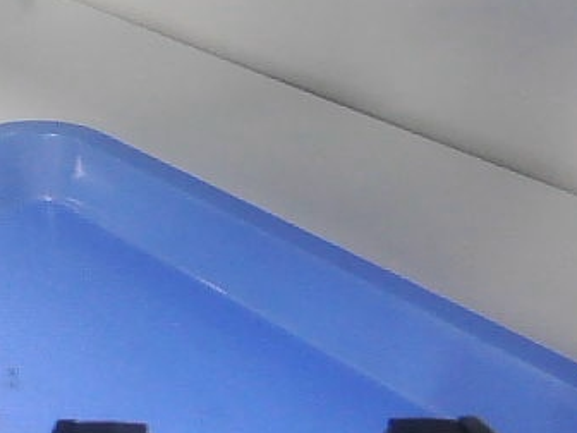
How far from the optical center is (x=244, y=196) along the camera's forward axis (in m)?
0.402

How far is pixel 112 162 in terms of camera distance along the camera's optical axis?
1.169ft

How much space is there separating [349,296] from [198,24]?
12.78 inches

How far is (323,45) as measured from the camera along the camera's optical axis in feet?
1.700

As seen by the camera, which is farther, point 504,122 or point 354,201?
point 504,122

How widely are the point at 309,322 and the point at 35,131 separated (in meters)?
0.150

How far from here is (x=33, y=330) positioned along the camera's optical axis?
0.294 m

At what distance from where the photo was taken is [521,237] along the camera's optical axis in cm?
40.0

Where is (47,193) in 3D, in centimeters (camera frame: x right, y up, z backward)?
(-10.5, 1.0, -36.7)

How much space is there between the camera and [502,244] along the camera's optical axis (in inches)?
15.50

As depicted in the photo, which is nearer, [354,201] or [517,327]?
[517,327]

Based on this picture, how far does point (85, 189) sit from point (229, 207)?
2.86 inches

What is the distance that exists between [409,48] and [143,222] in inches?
8.28

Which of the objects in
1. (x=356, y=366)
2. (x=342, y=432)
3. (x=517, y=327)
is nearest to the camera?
(x=342, y=432)

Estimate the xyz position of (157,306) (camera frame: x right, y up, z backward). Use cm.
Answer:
(-4.9, -3.4, -31.5)

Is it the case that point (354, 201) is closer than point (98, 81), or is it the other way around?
point (354, 201)

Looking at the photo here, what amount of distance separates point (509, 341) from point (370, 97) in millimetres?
261

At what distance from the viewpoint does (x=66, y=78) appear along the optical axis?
502 millimetres

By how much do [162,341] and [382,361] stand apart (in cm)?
7.8

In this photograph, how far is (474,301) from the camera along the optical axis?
1.148 feet

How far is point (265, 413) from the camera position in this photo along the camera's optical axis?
27.4cm

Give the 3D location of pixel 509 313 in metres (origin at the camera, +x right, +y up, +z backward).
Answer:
(0.089, -0.040, -0.345)

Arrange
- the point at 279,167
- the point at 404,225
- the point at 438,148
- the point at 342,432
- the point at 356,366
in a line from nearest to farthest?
the point at 342,432 < the point at 356,366 < the point at 404,225 < the point at 279,167 < the point at 438,148
